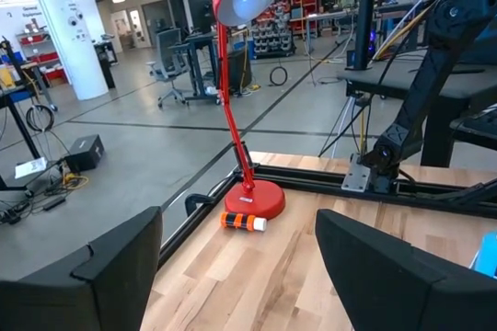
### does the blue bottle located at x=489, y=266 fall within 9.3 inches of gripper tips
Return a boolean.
False

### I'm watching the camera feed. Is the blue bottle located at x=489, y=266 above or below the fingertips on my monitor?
Below

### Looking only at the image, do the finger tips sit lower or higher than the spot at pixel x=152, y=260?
Higher

